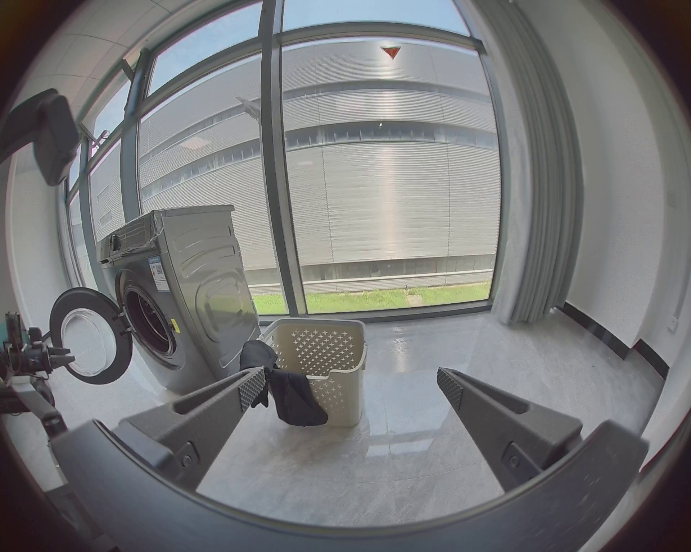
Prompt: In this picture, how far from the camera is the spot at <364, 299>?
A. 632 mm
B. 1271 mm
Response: B

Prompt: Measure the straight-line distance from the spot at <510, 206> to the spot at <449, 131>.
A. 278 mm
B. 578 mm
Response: B

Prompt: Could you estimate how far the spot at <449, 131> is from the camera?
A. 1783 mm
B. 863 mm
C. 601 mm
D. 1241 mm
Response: B

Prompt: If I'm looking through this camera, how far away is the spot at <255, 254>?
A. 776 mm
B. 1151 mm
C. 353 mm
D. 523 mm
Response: B

